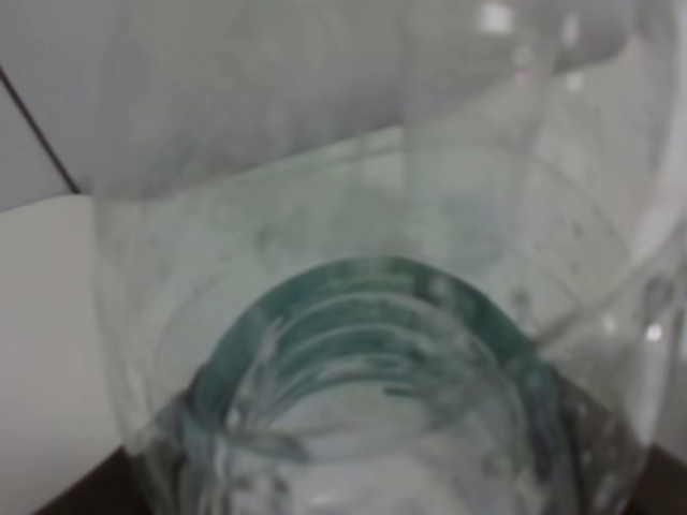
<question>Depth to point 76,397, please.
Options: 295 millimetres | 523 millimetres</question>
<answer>295 millimetres</answer>
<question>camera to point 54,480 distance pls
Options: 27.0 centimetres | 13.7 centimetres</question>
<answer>27.0 centimetres</answer>
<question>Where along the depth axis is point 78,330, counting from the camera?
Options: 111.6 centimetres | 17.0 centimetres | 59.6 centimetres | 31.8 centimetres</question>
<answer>31.8 centimetres</answer>
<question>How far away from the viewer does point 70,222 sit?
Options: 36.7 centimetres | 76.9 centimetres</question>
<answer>36.7 centimetres</answer>
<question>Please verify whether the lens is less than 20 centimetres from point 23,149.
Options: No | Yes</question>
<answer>No</answer>
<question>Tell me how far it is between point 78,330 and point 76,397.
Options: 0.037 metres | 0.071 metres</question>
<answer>0.037 metres</answer>
